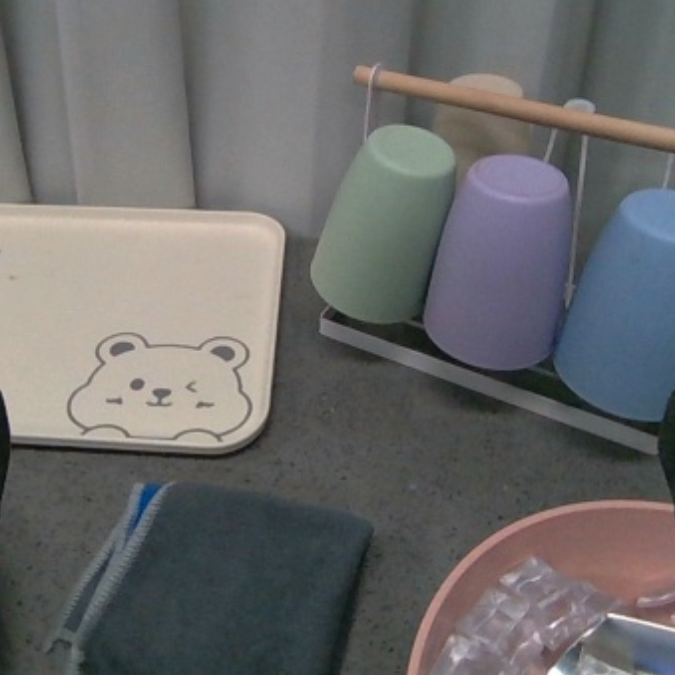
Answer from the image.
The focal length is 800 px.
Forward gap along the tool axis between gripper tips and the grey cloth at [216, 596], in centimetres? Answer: 15.9 cm
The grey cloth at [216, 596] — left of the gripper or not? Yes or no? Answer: yes
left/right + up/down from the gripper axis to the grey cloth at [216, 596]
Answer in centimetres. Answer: 2.6 cm to the left; 26.3 cm down
